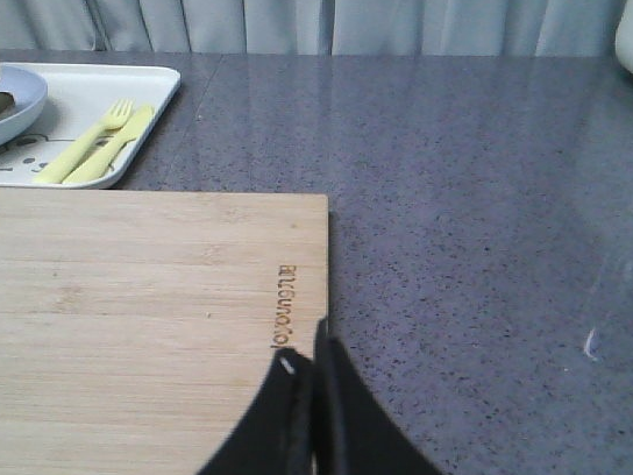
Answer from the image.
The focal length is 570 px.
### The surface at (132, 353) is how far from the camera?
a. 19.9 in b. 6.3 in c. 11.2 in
c

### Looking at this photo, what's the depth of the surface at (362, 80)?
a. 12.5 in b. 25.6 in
b

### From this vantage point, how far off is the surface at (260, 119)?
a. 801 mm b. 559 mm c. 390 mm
b

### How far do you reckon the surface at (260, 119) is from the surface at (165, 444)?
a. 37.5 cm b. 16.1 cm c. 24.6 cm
a

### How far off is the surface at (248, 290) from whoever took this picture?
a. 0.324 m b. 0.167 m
a

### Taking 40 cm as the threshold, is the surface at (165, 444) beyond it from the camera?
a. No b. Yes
a

